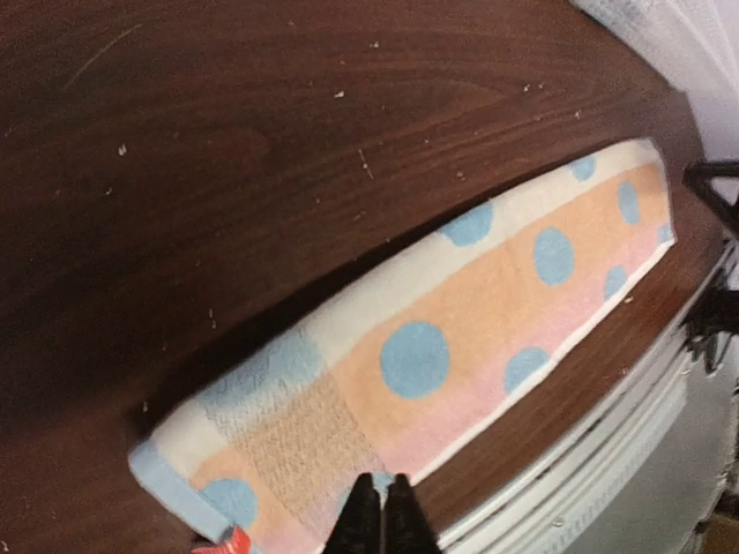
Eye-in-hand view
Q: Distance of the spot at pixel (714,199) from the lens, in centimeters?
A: 25.8 cm
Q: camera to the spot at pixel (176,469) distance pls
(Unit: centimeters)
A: 14.8 cm
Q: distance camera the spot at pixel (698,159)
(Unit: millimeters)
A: 445 mm
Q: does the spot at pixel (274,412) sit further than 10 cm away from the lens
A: yes
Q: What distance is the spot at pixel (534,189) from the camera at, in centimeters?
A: 25.8 cm
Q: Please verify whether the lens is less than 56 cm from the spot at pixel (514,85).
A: yes
